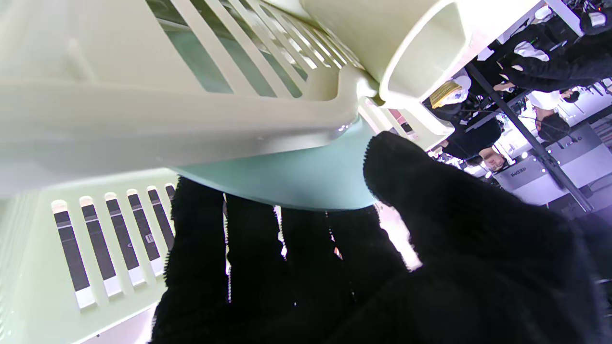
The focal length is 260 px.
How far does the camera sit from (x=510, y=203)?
0.207 ft

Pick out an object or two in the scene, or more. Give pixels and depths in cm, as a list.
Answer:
- teal bowl (296,177): 10.3 cm

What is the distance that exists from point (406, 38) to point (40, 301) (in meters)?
0.328

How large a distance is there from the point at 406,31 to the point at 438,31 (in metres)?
0.087

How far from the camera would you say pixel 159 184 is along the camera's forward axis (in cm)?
33.9

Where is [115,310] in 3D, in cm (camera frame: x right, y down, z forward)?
(-17.6, 12.8, 24.3)

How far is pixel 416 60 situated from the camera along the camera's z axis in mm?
224

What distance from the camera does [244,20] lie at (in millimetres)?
142

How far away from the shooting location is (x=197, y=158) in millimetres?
74

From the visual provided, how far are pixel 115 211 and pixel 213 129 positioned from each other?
291 mm

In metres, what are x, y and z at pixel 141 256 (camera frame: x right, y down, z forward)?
(-0.177, 0.092, 0.285)

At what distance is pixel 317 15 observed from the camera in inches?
7.51

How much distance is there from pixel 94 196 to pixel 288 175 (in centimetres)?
28.2

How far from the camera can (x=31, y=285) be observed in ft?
0.695

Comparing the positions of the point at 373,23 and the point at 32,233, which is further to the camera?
the point at 32,233

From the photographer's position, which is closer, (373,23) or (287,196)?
(287,196)

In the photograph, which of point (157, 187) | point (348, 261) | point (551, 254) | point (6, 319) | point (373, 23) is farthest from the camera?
point (157, 187)

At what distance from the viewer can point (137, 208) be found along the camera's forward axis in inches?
12.09
